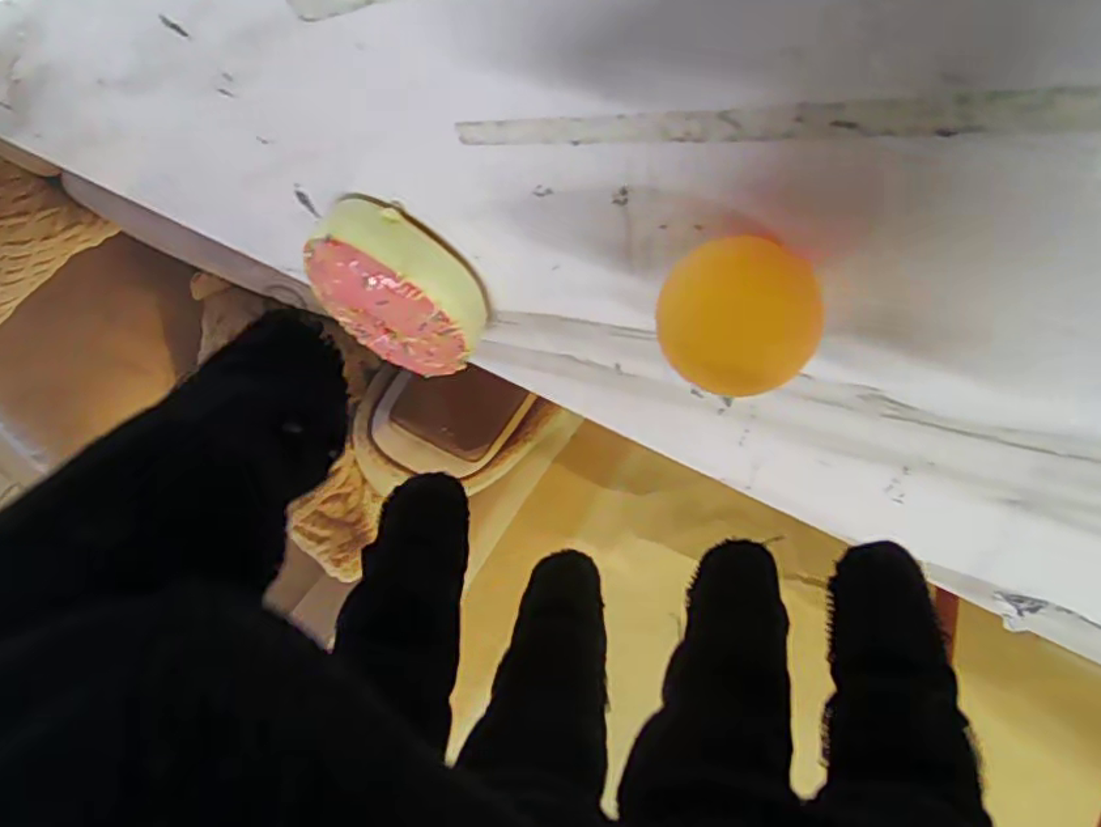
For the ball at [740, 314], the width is 0.038m.
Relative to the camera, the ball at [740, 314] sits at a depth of 0.165m.
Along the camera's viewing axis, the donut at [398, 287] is 0.271m out.
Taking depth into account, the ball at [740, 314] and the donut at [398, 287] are 0.143m apart.
